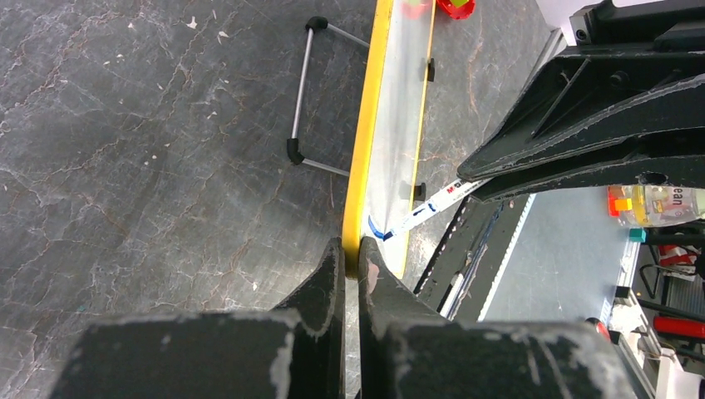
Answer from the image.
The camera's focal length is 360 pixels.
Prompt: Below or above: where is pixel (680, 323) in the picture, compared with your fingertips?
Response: Below

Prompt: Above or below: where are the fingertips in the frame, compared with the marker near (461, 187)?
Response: Below

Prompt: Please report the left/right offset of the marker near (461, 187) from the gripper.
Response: 5.9 centimetres to the right

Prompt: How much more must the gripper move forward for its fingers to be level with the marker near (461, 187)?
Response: Approx. 4.9 centimetres

